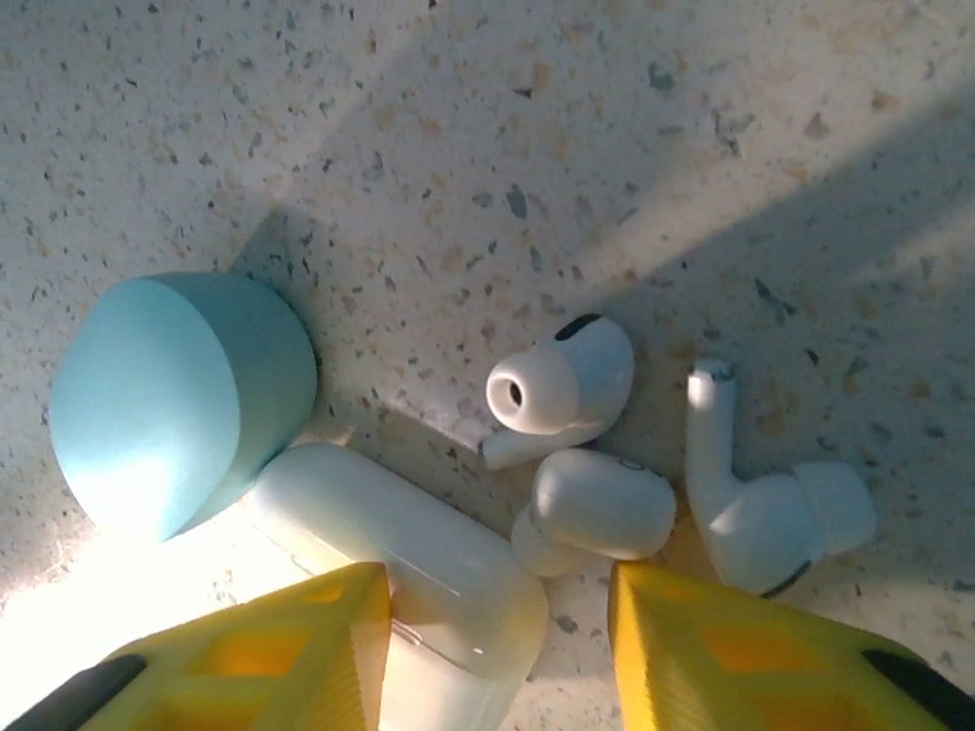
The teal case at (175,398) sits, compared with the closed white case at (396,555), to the left in the photo.
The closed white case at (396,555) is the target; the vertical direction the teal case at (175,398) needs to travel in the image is down.
